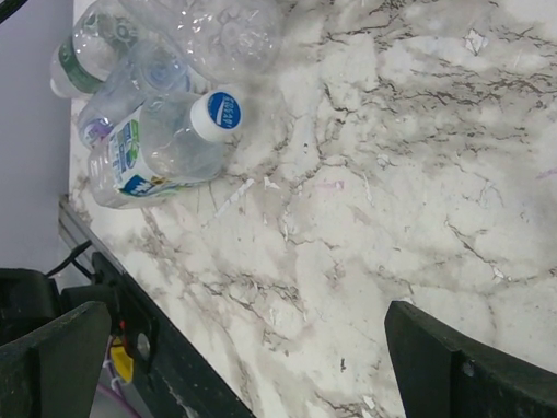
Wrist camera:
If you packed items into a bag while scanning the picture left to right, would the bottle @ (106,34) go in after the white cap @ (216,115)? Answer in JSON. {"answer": "no"}
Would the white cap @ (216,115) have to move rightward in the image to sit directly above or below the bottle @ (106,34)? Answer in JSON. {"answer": "no"}
